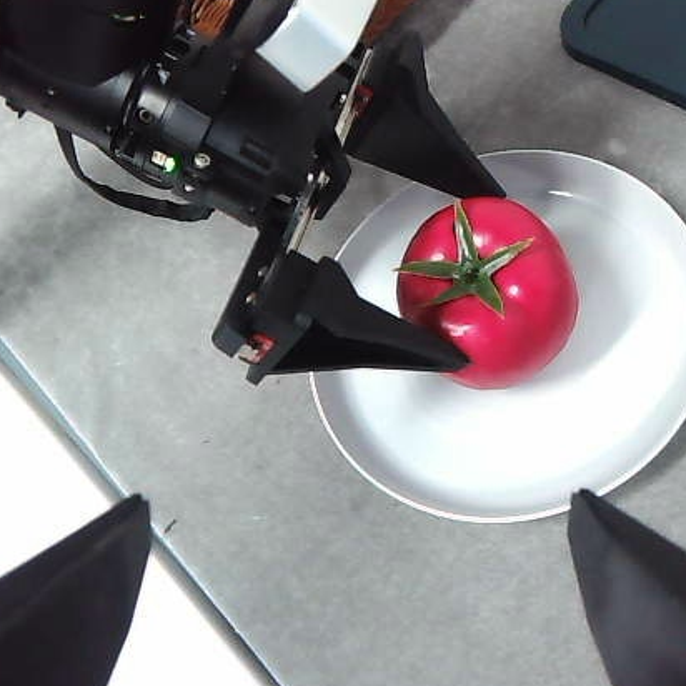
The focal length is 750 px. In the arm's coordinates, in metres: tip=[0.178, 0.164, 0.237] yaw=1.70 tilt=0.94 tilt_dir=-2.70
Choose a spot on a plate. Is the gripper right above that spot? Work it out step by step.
Plate: at (463, 453)
Spot straight below the gripper: (570, 653)
Error right in the image ≈ -0.034 m
Error up in the image ≈ 0.084 m
Image right, in the arm's axes = (cos(yaw), sin(yaw)) = (cos(1.70), sin(1.70)) = (-0.129, 0.992)
Image up, in the arm's axes = (-sin(yaw), cos(yaw)) = (-0.992, -0.129)
Move = error right × image right + error up × image up = -0.034 × (-0.129, 0.992) + 0.084 × (-0.992, -0.129) = (-0.079, -0.045) m
New position = tip + move = (0.178, 0.164) + (-0.079, -0.045) = (0.099, 0.119) m
Distance to move = √((-0.079)² + (-0.045)²) = 0.091 m
Lined up (within 0.02 m)? 0.091 ≥ 0.02, so no
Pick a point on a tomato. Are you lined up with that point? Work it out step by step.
Tomato: at (485, 275)
Spot straight below the gripper: (570, 653)
Error right in the image ≈ -0.003 m
Error up in the image ≈ 0.127 m
Image right, in the arm's axes = (cos(yaw), sin(yaw)) = (cos(1.70), sin(1.70)) = (-0.129, 0.992)
Image up, in the arm's axes = (-sin(yaw), cos(yaw)) = (-0.992, -0.129)
Move = error right × image right + error up × image up = -0.003 × (-0.129, 0.992) + 0.127 × (-0.992, -0.129) = (-0.126, -0.019) m
New position = tip + move = (0.178, 0.164) + (-0.126, -0.019) = (0.052, 0.145) m
Distance to move = √((-0.126)² + (-0.019)²) = 0.127 m
Lined up (within 0.02 m)? 0.127 ≥ 0.02, so no
